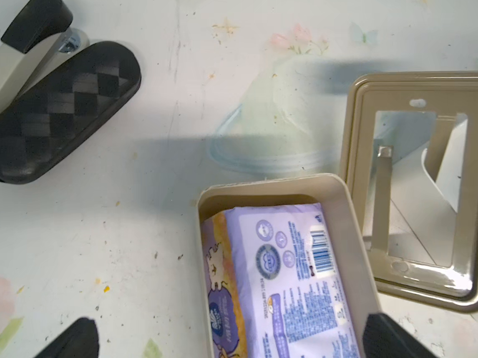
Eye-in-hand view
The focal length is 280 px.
Is the lid seen at x=459, y=227 positioned to the left or right of the gripper in this frame?
right
What's the along-axis gap between the gripper tips and the lid seen at x=459, y=227 in centimetres? Digits only.
11.5
Does pointing the jaws straight at the stapler seen at x=41, y=41 require an upward or a downward shift in the gripper camera image?
up
